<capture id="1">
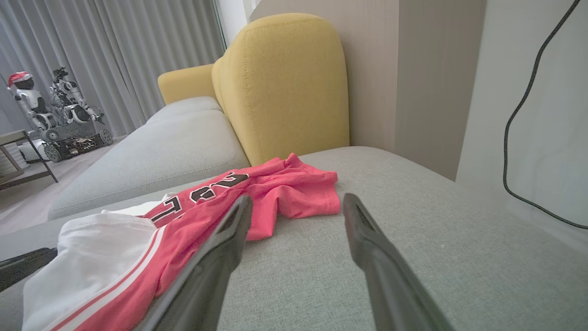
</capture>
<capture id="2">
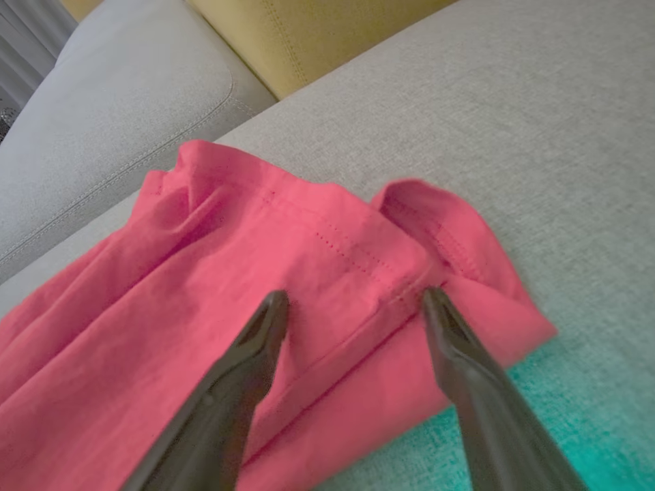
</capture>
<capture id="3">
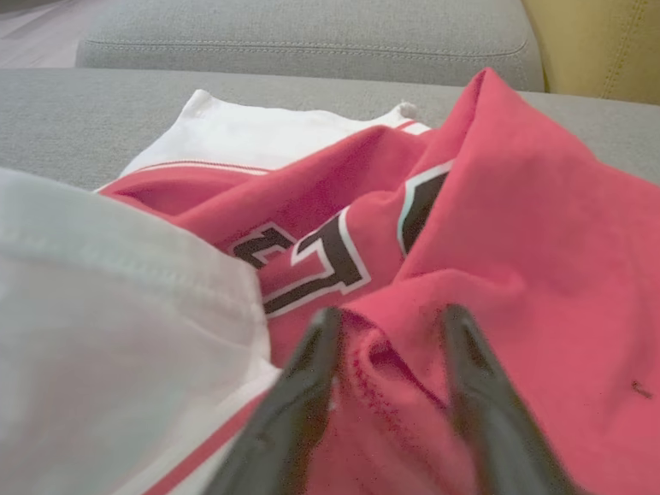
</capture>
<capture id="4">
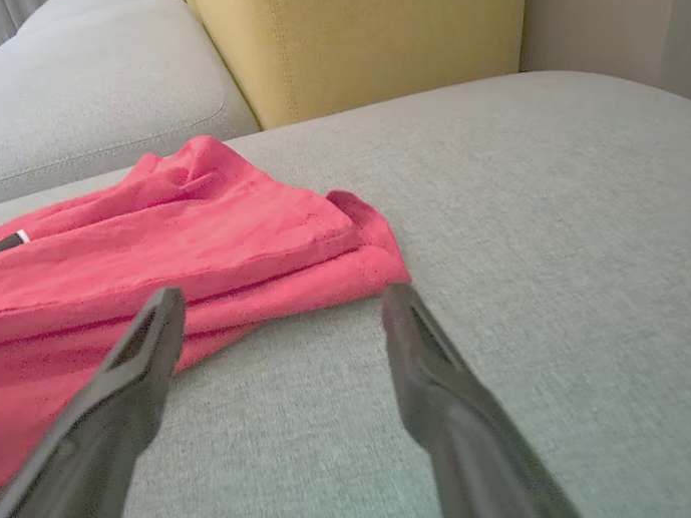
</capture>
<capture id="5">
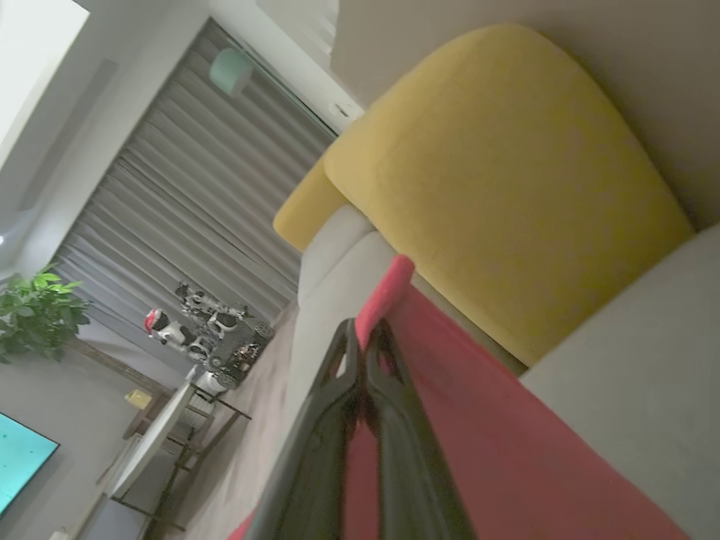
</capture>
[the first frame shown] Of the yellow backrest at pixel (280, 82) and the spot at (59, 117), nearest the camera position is the yellow backrest at pixel (280, 82).
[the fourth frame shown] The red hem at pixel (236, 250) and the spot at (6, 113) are 588 millimetres apart.
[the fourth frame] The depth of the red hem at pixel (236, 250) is 221 millimetres.
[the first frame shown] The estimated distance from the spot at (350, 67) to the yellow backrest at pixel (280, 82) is 215 millimetres.
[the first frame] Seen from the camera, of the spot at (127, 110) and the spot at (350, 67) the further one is the spot at (127, 110).
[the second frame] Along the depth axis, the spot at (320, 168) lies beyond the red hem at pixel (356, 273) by 75 millimetres.
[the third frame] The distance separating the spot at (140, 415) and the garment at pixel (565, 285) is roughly 119 millimetres.
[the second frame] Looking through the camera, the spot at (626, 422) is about 71 millimetres away.
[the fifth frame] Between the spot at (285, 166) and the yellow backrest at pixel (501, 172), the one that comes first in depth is the yellow backrest at pixel (501, 172).
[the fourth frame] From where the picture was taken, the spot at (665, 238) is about 241 millimetres away.
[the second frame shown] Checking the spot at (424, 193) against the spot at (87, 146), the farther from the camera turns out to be the spot at (87, 146).
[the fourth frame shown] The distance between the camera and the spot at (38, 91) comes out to 647 millimetres.
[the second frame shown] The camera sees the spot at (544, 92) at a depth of 151 millimetres.
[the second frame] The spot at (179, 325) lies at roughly 121 millimetres from the camera.
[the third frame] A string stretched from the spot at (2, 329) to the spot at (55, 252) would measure 17 millimetres.
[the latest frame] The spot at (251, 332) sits 3410 millimetres from the camera.
